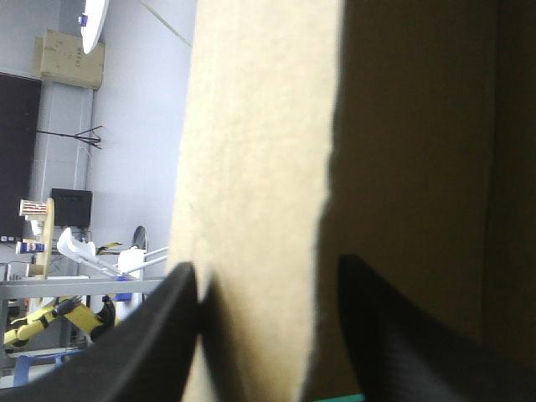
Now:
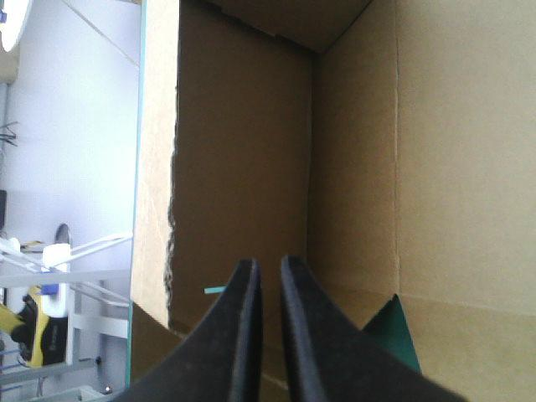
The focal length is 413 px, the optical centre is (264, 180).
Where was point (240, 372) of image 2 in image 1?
on the gripper
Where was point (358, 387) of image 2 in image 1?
on the gripper
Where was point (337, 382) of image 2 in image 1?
on the gripper
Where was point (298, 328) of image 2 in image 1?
on the gripper
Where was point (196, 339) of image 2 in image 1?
on the gripper
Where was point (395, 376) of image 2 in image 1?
on the gripper
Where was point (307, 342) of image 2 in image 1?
on the gripper
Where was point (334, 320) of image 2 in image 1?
on the gripper
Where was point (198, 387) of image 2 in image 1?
on the gripper
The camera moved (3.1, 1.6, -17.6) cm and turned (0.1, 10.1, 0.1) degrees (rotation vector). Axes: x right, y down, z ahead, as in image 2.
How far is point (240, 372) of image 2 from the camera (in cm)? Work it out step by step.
Same point in image 1: it moves with the camera, so can't triangulate
Estimated depth ~ 6.7 cm
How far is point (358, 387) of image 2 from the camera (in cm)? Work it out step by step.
Same point in image 1: it moves with the camera, so can't triangulate
Estimated depth ~ 6.0 cm
